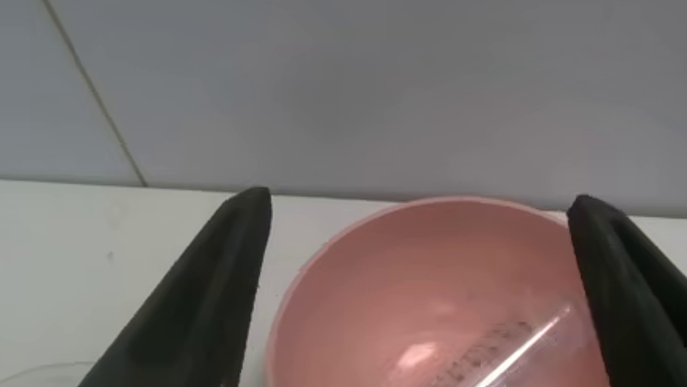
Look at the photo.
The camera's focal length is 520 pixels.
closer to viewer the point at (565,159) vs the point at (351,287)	The point at (351,287).
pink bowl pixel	(346,337)
